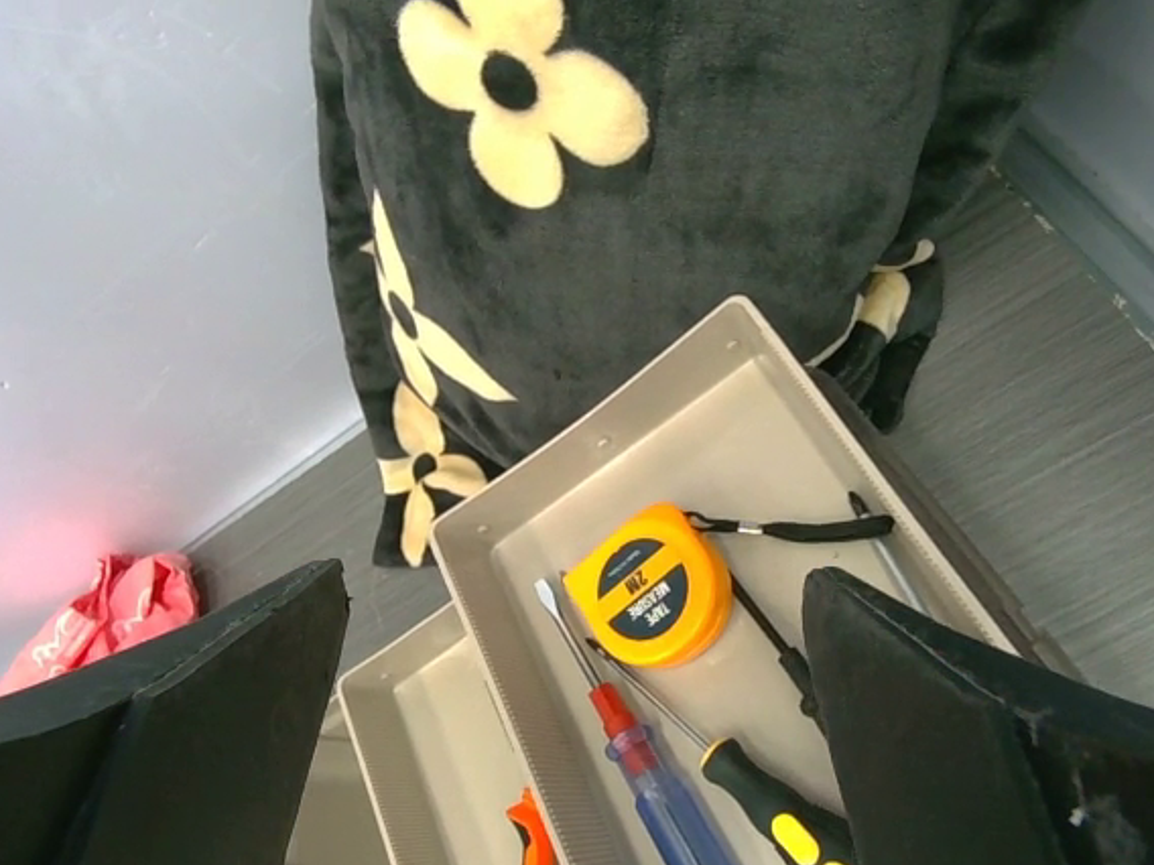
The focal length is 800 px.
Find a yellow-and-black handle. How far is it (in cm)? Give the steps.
Location: (807, 833)
Edge pixels: (781, 854), (829, 811)
Size in the image = √((829 - 781)² + (854 - 811)²) = 64 px
Real size ≈ 2.2 cm
Distance from the camera = focal length × real size / size in the image = 800 × 2.2 / 64 = 27.5 cm
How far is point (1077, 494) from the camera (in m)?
0.443
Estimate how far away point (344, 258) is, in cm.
54.6
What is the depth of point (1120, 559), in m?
0.423
